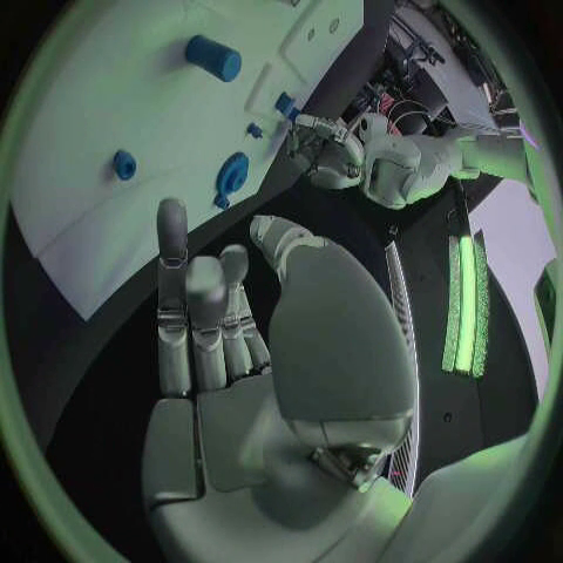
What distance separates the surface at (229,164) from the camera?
I'd say 7.4 inches.
